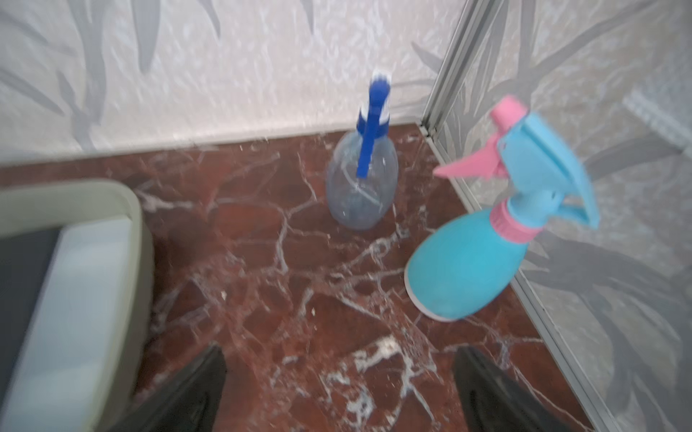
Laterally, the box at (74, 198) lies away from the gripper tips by 29.2 centimetres left.
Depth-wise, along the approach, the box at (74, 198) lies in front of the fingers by 18.2 centimetres.
